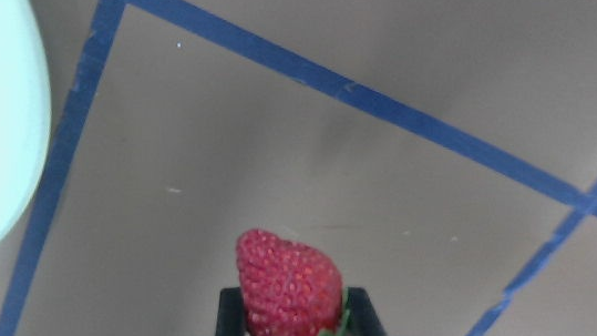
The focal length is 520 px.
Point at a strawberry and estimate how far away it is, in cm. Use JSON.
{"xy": [290, 281], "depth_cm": 15.1}
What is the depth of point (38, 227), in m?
0.240
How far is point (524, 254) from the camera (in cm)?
26.9
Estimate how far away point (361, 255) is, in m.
0.261
